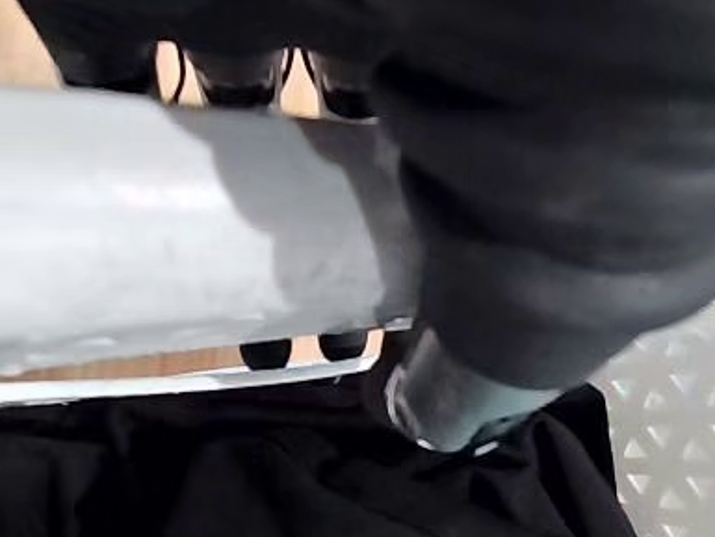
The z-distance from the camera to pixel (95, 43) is 68 millimetres.
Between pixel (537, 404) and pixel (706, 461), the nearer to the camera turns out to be pixel (537, 404).
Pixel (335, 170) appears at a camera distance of 66 millimetres.
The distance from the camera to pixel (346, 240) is 66 millimetres.
